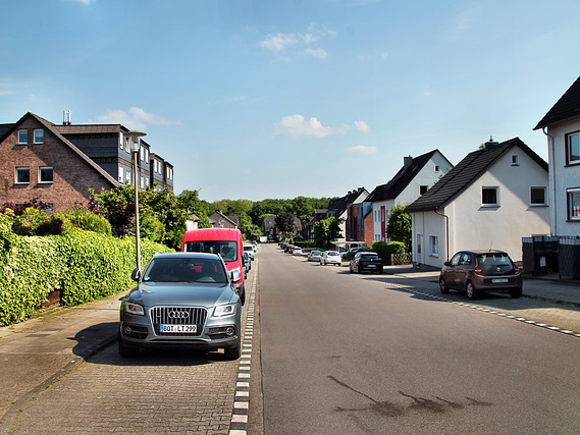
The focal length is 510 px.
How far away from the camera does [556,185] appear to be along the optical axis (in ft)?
82.0

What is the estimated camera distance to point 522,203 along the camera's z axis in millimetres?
33673

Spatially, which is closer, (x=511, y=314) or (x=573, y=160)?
(x=511, y=314)

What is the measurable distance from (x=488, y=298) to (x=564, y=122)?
12668mm

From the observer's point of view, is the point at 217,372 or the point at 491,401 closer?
the point at 491,401

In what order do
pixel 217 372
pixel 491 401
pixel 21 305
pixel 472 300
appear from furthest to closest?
1. pixel 472 300
2. pixel 21 305
3. pixel 217 372
4. pixel 491 401

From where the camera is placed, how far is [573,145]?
24.2 m

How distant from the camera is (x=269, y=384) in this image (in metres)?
6.48

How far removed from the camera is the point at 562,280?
67.5 feet

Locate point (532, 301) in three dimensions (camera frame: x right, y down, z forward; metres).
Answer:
(7.22, 2.49, 15.26)

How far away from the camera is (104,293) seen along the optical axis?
16783 millimetres

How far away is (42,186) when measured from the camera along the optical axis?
3658cm

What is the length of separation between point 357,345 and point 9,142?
119 ft

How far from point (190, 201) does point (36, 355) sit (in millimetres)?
25753

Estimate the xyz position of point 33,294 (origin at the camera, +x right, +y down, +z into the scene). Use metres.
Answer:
(-5.78, 1.74, 11.35)

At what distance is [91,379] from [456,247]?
29.1 m

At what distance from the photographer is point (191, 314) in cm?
745

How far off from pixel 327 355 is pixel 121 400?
3.45 m

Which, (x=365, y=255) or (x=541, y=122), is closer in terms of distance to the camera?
(x=541, y=122)

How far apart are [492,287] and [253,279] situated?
52.4 feet

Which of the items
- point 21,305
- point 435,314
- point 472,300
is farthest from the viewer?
point 472,300

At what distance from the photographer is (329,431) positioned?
474 cm

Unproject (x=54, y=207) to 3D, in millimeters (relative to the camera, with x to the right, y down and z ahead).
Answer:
(-17099, -738, 36683)
